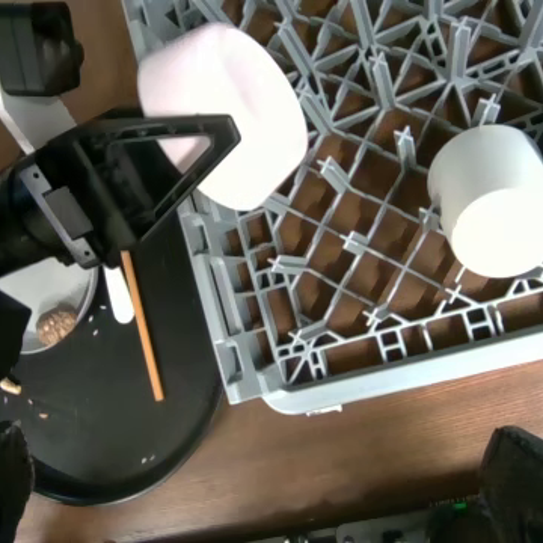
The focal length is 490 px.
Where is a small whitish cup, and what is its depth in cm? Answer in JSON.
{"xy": [489, 183], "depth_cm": 27.6}
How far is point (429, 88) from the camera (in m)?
0.379
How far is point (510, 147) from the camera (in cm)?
29.5
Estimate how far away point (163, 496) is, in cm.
47.7
